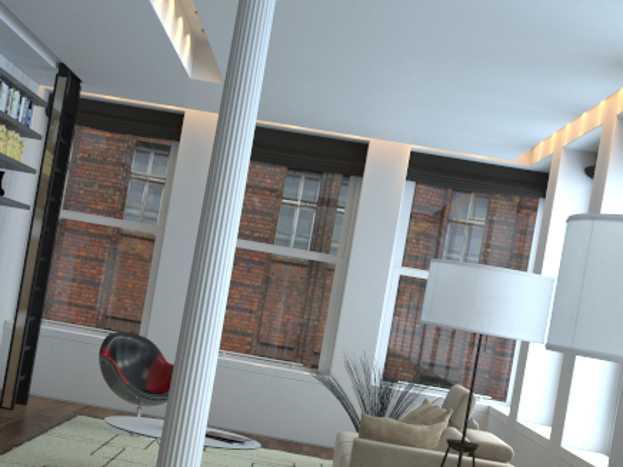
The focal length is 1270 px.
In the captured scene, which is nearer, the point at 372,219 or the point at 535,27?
the point at 535,27

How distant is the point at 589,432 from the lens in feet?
29.1

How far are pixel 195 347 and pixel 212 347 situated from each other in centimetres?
7

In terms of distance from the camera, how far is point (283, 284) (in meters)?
12.6

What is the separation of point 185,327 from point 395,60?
140 inches

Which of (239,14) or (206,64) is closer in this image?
(239,14)

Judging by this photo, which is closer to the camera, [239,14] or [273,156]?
[239,14]

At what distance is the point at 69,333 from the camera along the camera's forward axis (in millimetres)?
12257

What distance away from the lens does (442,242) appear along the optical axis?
12.7 metres

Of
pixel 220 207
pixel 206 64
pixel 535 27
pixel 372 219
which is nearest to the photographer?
pixel 220 207

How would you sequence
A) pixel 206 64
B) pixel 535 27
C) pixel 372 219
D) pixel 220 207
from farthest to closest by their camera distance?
pixel 372 219, pixel 206 64, pixel 535 27, pixel 220 207

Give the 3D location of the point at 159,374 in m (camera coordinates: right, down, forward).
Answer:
(-1.32, 1.23, 10.88)

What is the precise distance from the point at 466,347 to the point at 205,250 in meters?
7.70

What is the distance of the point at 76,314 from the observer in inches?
496

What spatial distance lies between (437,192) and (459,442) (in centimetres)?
567

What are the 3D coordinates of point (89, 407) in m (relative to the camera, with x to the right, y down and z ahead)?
(-2.14, 1.68, 12.06)

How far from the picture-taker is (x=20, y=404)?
37.1ft

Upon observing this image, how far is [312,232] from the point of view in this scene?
41.7 ft

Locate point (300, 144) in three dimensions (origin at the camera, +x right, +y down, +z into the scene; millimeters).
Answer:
(-112, -874, 12617)

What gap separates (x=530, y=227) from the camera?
12.7m

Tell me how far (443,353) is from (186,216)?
287 centimetres

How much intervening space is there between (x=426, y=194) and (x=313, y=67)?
156 inches

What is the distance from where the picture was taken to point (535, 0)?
20.6ft
